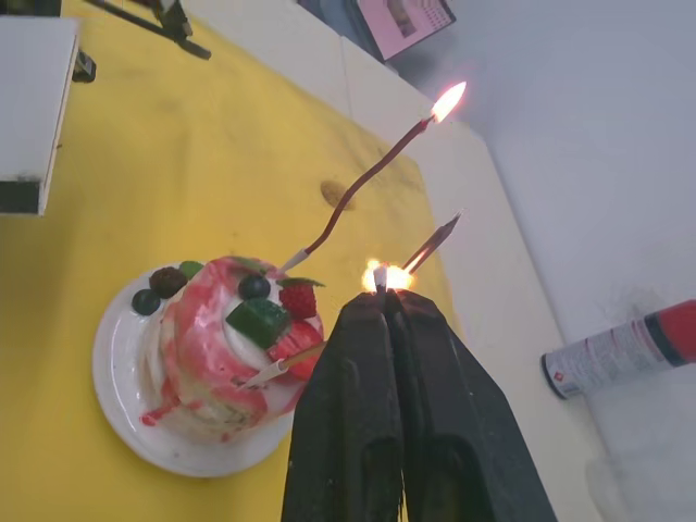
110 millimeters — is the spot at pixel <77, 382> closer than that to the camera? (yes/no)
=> no
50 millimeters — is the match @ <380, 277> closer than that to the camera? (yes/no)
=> no
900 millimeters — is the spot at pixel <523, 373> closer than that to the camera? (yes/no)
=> yes
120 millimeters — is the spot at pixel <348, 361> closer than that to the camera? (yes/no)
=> yes
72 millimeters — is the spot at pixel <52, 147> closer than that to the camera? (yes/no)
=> no
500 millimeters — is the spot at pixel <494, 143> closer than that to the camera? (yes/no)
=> no
